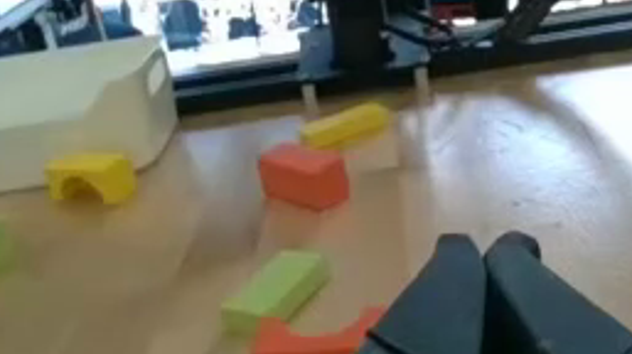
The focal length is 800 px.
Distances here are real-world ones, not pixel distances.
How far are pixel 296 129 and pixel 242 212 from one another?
16.0cm

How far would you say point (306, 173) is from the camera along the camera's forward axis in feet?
1.809

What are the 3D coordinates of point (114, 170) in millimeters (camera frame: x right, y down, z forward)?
(-152, -6, 631)

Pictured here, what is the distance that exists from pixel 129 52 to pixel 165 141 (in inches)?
3.71

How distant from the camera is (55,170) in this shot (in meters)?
0.642

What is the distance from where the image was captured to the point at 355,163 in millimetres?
621

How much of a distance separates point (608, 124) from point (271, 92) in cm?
33.6

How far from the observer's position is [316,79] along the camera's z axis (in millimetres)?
766

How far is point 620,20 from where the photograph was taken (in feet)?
2.593

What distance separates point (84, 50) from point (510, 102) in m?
0.396

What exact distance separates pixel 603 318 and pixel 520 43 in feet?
2.367

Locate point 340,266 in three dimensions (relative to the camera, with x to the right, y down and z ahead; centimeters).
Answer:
(1.6, 5.3, 47.9)

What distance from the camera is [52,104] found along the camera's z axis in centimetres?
77.7

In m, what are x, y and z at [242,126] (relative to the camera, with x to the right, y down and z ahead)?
(-0.066, -0.048, 0.754)

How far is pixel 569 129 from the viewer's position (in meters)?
0.602

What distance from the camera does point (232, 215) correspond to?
577mm

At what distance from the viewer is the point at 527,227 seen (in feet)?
1.562
